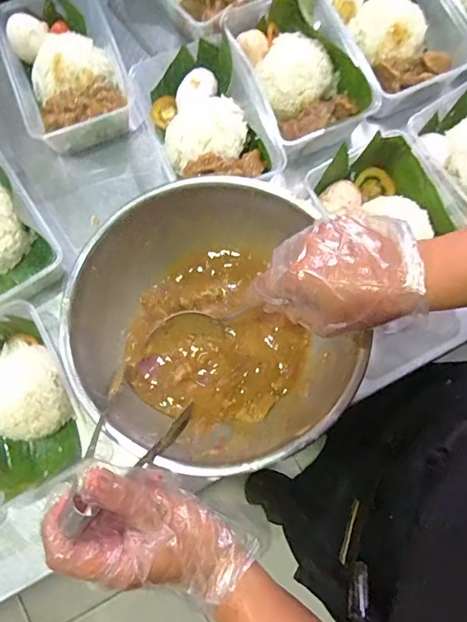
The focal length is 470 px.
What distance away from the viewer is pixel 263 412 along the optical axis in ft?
1.442

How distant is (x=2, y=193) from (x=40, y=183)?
0.049 meters

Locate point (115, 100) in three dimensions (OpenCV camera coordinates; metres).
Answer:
(-0.126, -0.223, 0.507)

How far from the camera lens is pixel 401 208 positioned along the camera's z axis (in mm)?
484

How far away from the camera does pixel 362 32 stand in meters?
0.531

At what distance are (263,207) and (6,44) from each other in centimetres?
33.7

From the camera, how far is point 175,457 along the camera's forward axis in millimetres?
372

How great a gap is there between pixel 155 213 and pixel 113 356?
139mm

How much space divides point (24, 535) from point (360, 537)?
1.050 feet

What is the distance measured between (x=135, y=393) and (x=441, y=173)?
1.219 feet

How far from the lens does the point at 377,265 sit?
31.9cm

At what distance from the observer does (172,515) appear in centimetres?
29.5

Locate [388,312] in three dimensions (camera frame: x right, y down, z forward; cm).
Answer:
(10.5, 0.2, 32.5)

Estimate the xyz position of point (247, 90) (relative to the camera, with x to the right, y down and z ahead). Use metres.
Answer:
(0.014, -0.230, 0.505)

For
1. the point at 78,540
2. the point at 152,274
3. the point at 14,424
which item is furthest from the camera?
the point at 152,274

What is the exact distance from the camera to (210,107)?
49.8 centimetres

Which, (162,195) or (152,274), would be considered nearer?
(162,195)

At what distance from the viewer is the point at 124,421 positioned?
0.388 metres

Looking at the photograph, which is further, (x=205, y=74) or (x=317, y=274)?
(x=205, y=74)

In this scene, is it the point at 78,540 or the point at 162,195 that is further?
the point at 162,195

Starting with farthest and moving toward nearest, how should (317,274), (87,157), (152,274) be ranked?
1. (87,157)
2. (152,274)
3. (317,274)

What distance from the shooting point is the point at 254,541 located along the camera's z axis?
311 mm

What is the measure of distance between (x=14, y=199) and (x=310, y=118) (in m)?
0.313
